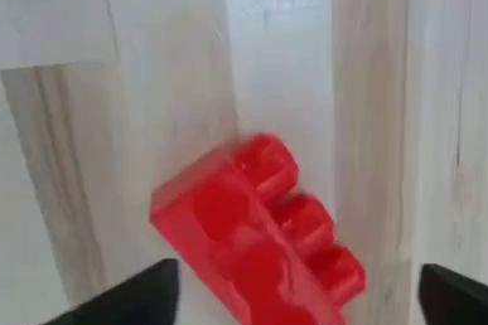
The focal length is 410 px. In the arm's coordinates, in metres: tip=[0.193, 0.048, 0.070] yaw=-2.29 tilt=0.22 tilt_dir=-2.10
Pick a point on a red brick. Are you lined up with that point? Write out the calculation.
Red brick: pixel (256, 243)
Going straight down, the gripper lands at: (263, 217)
Error right in the picture ≈ -0.003 m
Error up in the picture ≈ -0.010 m
Picture right, in the arm's axes = (cos(yaw), sin(yaw)) = (cos(-2.29), sin(-2.29)) = (-0.659, -0.752)
Picture up, in the arm's axes = (-sin(yaw), cos(yaw)) = (0.752, -0.659)
Move = error right × picture right + error up × picture up = -0.003 × (-0.659, -0.752) + (-0.010) × (0.752, -0.659) = (-0.006, 0.009) m
New position = tip + move = (0.193, 0.048) + (-0.006, 0.009) = (0.187, 0.057) m
Distance to move = √((-0.006)² + 0.009²) = 0.011 m
Lined up (within 0.02 m)? 0.011 < 0.02, so yes
